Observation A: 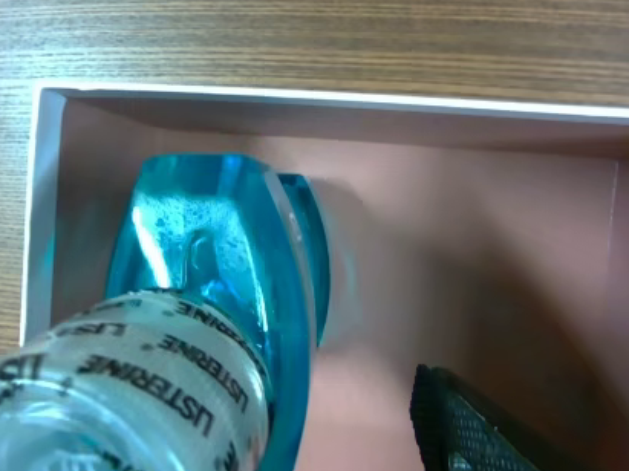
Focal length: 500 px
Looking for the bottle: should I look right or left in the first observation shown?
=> left
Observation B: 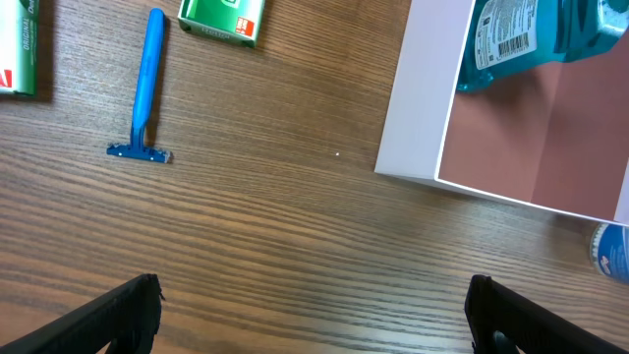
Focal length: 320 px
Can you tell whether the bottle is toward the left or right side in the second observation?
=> right
